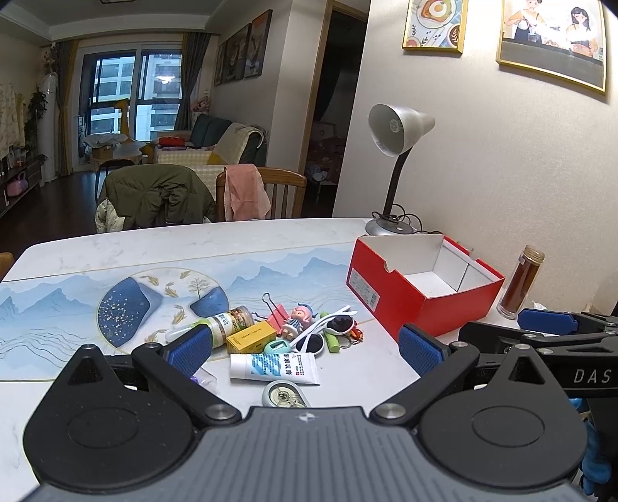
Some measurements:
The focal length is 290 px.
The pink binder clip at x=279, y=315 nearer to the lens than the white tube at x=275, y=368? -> No.
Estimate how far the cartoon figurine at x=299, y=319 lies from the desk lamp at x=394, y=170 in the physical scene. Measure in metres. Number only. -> 0.617
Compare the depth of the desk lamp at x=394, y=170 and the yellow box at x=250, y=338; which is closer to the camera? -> yellow box
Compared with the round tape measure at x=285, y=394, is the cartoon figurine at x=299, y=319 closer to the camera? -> No.
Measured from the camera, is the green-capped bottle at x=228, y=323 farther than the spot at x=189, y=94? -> No.
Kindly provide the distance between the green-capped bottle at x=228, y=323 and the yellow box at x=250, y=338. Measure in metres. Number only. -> 0.040
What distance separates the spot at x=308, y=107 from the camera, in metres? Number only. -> 2.193
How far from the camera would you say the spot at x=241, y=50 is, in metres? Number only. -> 2.627
